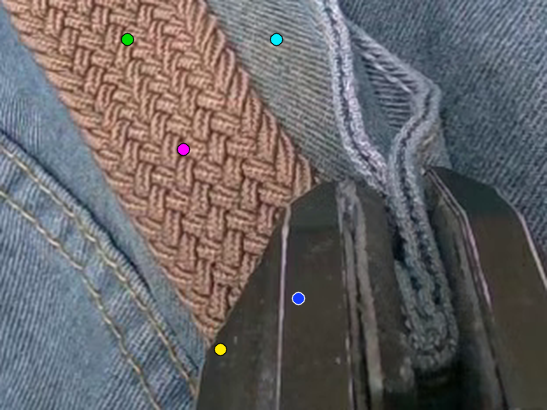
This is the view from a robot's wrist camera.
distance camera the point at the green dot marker Somewhere near 0.116 m.
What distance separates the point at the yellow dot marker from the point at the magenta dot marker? 0.048 m
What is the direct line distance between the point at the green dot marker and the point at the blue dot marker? Around 0.066 m.
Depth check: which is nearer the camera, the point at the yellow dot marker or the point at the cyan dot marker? I'd say the point at the yellow dot marker.
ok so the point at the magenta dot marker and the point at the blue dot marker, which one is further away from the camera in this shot The point at the magenta dot marker.
